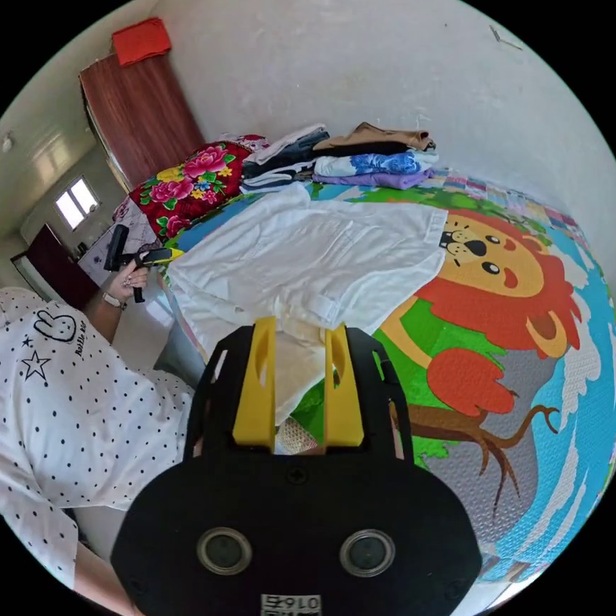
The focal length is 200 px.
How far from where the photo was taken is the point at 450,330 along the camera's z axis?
22.0 cm

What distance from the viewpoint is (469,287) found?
10.04 inches

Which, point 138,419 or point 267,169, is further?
point 267,169

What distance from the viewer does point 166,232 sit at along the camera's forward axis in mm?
795

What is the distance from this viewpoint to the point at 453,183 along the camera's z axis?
0.57 metres

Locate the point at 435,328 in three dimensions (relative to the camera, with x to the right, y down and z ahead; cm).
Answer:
(16.5, 2.4, 22.9)

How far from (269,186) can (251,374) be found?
101.8 centimetres

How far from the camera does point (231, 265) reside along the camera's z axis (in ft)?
1.35

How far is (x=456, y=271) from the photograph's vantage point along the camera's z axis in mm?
284

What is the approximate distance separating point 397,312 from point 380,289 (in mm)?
40

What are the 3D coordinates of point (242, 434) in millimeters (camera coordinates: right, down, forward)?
(-22, 42, 56)

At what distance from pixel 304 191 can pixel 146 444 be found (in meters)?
0.73

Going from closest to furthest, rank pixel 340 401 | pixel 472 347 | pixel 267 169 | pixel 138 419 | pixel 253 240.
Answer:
pixel 340 401, pixel 472 347, pixel 138 419, pixel 253 240, pixel 267 169

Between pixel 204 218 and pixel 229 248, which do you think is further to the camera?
pixel 204 218

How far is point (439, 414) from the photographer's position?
16.2 cm

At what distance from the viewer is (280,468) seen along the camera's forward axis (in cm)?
4.3

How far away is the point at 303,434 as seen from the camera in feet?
0.63

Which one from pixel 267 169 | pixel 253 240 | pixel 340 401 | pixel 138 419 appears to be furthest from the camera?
pixel 267 169

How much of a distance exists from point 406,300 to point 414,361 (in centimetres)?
9.7

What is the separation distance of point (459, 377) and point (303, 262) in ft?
0.93

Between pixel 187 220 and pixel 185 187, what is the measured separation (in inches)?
9.28

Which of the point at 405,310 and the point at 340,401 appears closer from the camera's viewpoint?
the point at 340,401

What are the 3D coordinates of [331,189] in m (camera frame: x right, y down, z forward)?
(0.094, -0.462, 0.706)
